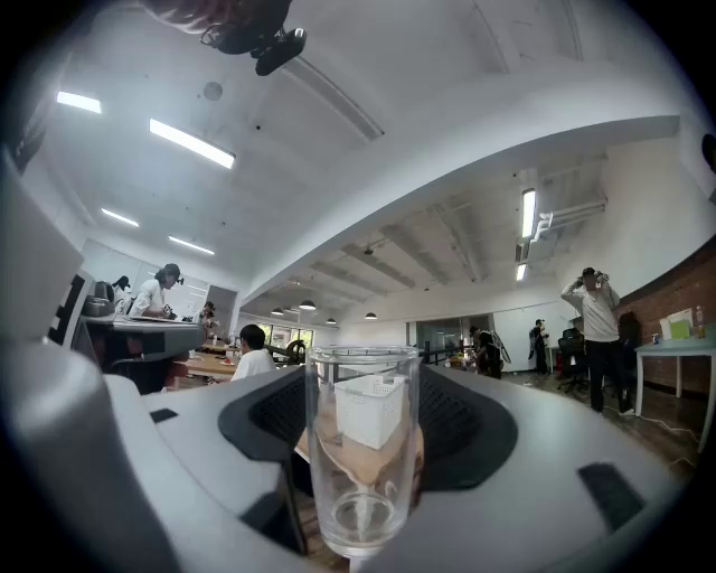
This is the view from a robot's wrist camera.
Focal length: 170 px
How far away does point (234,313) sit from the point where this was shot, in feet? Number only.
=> 14.3
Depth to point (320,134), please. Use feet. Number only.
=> 6.0
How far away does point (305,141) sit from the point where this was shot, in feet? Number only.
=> 6.3
